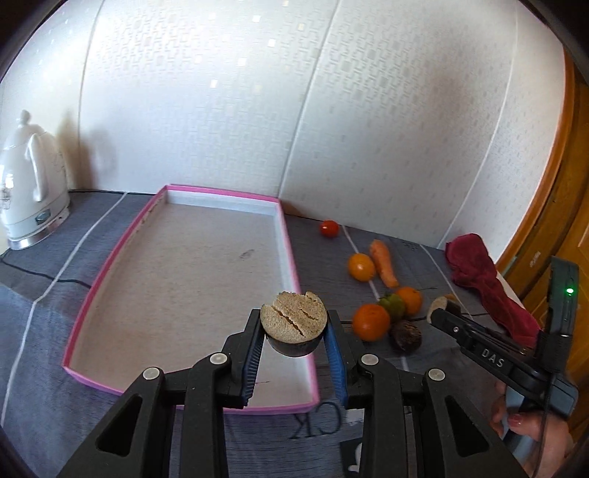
Seen from the camera, the spot at pixel (380, 164) lies at a depth of thirty-three centimetres.
Of the spot at pixel (371, 414) and the spot at pixel (109, 231), the more distant from the viewpoint is the spot at pixel (109, 231).
Comparing the spot at pixel (107, 317) with the pink-rimmed shallow tray at pixel (287, 254), the object at greater depth is the pink-rimmed shallow tray at pixel (287, 254).
From the look of it, the spot at pixel (292, 260) is twenty-four centimetres from the camera.
Measured from the camera, the closer of the spot at pixel (256, 406) and the spot at pixel (428, 247) is the spot at pixel (256, 406).
